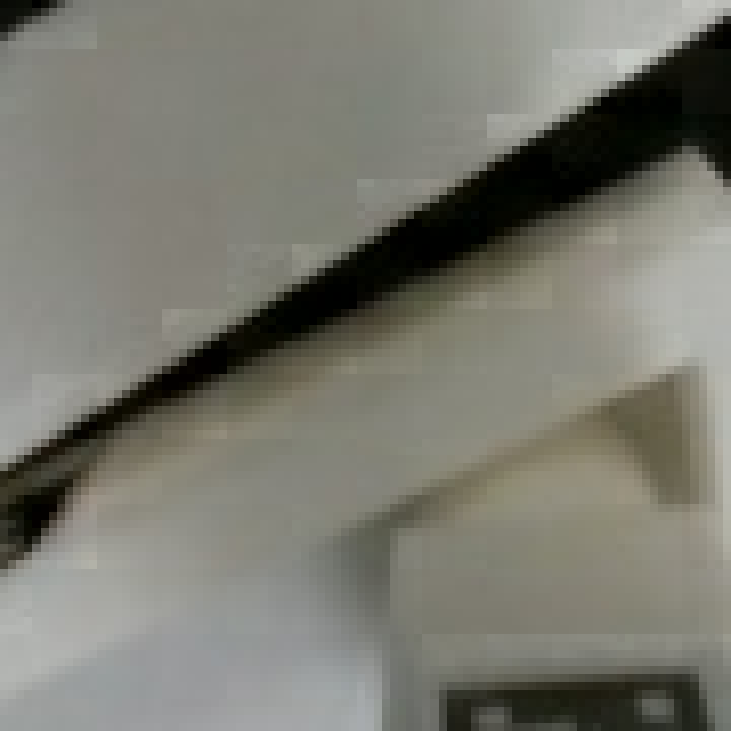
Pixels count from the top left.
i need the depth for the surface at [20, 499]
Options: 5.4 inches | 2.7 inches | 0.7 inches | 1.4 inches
5.4 inches
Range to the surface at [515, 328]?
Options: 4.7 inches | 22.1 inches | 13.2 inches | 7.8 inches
4.7 inches
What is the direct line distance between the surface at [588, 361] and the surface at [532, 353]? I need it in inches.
0.2 inches
